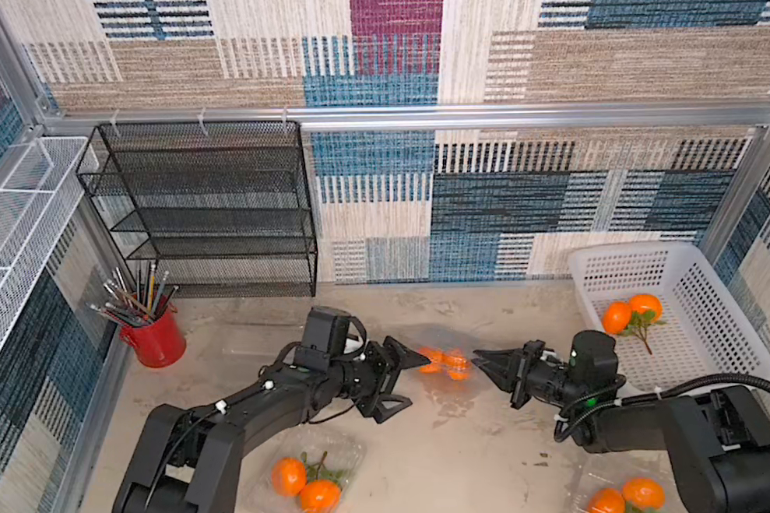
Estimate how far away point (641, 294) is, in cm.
116.5
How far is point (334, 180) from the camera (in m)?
1.082
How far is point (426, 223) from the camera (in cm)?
116.3
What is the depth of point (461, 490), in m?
0.945
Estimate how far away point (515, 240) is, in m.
1.198
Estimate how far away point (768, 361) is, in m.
0.977
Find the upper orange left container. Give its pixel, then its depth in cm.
(289, 472), 89.9 cm
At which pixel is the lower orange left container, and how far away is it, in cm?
(318, 497), 88.0 cm
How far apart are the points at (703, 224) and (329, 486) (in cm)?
88.8
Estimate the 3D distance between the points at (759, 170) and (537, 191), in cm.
37.9
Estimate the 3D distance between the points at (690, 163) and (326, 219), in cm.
67.4
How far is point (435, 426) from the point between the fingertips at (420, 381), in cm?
12.0
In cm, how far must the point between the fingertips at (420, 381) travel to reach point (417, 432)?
12.1
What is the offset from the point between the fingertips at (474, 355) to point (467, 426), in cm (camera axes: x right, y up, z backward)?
-0.3, -12.4, -6.3
